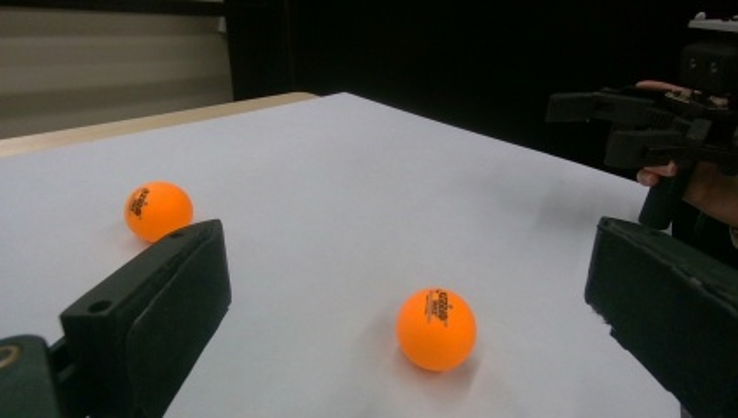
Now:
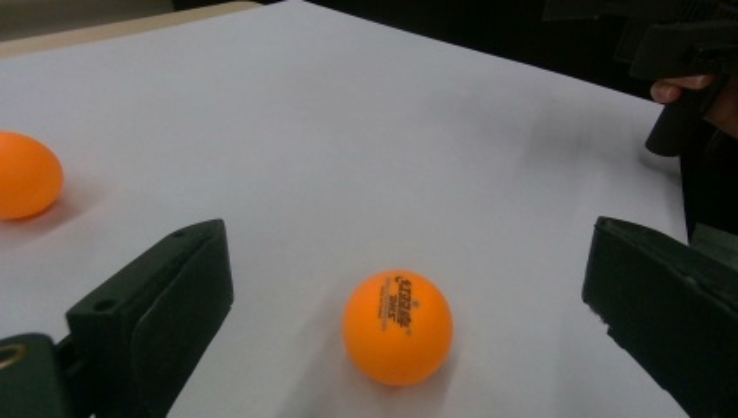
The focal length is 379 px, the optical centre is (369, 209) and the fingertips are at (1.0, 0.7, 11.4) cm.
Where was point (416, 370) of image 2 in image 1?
[450, 354]
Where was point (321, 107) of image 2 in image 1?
[370, 178]
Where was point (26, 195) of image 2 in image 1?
[169, 223]
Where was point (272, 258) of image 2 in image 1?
[337, 283]
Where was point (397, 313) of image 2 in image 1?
[438, 311]
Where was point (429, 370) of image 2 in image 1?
[459, 357]
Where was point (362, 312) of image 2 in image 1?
[413, 311]
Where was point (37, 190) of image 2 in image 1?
[175, 220]
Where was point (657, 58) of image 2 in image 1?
[622, 153]
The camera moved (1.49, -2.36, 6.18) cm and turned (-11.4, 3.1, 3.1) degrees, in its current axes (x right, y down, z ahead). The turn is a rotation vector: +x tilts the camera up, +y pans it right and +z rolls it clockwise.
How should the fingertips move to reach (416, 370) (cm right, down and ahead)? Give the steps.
Same point in image 1: (450, 354)
Lens distortion: small
Without the rotation = (450, 354) rotated by (11.4, -3.1, -3.1) degrees = (430, 268)
Shift in y = 268 − 370 = -102 px
Pixels from centre = 268 − 209 = 59 px
Depth = (focal length × move down − pixels from centre × move ahead) / shift = (379 × (-2.36) − 59 × 6.18) / (-102) = (-894.44 − 364.62) / (-102) = -1259.06 / (-102) = 12.3 cm
Right of the camera = (x − centre x) × depth / focal length = (416 − 369) × 12.3 / 379 = 1.5 cm
Down from the camera = (y − centre y) × depth / focal length = (370 − 209) × 12.3 / 379 = 5.2 cm
Offset = (right, down, depth) − fingertips = (1.5, 5.2, 12.3) − (1.0, 0.7, 11.4) = (0.5, 4.5, 0.9) cm
Between the fingers? no
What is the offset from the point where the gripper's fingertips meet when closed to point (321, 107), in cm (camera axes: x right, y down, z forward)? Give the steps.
Same point in image 1: (370, 178)
Lens distortion: small
Without the rotation = (370, 178) rotated by (11.4, -3.1, -3.1) degrees = (345, 100)
Shift in x = 345 − 321 = 24 px
Pixels from centre = 345 − 369 = -24 px
Depth = (focal length × move right − pixels from centre × move ahead) / shift = (379 × 1.49 − (-24) × 6.18) / 24 = (564.71 − (-148.32)) / 24 = 713.03 / 24 = 29.7 cm
Right of the camera = (x − centre x) × depth / focal length = (321 − 369) × 29.7 / 379 = -3.8 cm
Down from the camera = (y − centre y) × depth / focal length = (107 − 209) × 29.7 / 379 = -8.0 cm
Offset = (right, down, depth) − fingertips = (-3.8, -8.0, 29.7) − (1.0, 0.7, 11.4) = (-4.8, -8.7, 18.3) cm
Between the fingers? no
